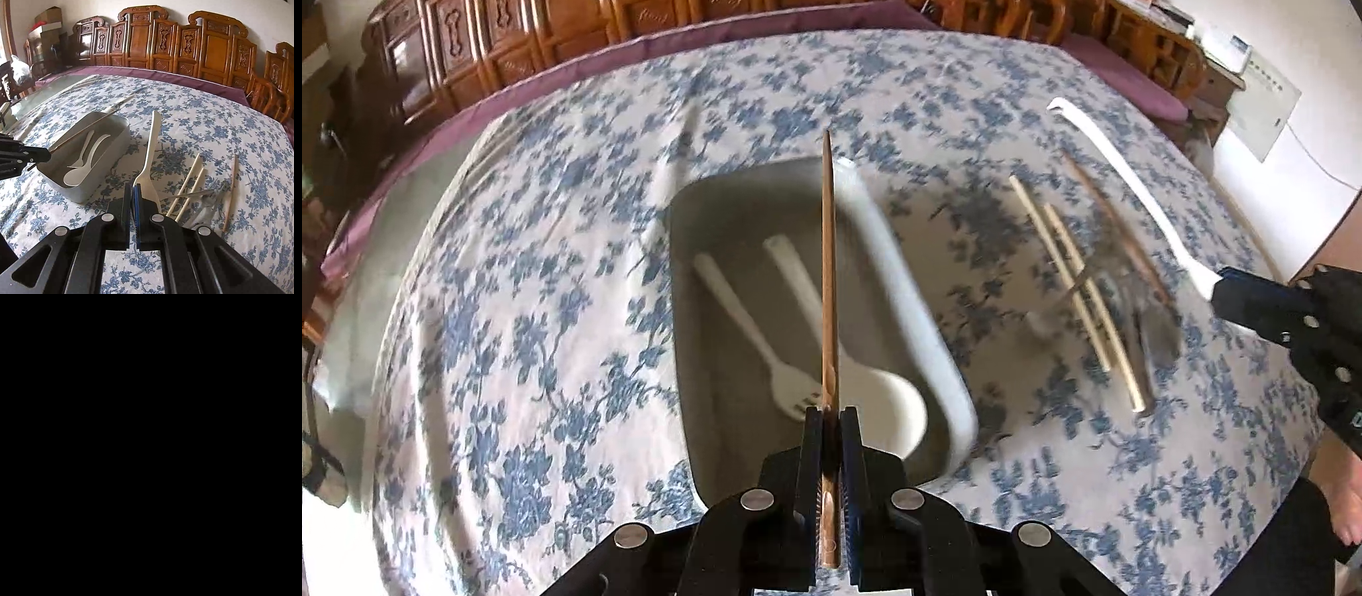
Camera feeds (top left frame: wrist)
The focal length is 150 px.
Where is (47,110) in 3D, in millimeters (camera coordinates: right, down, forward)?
(-385, -149, 477)

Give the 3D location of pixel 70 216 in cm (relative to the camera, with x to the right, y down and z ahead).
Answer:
(-13.1, 12.1, 21.3)

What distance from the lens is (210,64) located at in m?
1.00

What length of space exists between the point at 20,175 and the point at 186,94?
1.934 ft

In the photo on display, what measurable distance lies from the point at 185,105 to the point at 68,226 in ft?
1.58

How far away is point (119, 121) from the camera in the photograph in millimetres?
342

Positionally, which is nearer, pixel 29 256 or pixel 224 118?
pixel 29 256

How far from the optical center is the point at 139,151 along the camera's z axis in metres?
0.33

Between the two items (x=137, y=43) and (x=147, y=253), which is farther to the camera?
(x=137, y=43)

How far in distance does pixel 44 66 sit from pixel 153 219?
1935mm

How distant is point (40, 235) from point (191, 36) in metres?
1.44

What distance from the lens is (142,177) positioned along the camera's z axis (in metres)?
0.14

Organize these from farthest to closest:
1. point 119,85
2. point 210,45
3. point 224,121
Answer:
point 210,45 > point 119,85 > point 224,121

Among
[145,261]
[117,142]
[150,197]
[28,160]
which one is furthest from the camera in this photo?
[117,142]

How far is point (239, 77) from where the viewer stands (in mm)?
941

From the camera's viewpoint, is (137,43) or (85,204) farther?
(137,43)

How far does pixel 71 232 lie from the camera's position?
62 millimetres

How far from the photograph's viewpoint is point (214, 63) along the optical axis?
0.98 m

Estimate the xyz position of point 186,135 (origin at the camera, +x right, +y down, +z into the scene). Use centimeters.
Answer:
(10.2, -3.1, 37.7)

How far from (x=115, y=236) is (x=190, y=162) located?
27.1cm

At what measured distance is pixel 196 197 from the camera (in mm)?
253

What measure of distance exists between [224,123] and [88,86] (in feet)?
1.99

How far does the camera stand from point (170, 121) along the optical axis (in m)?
0.42
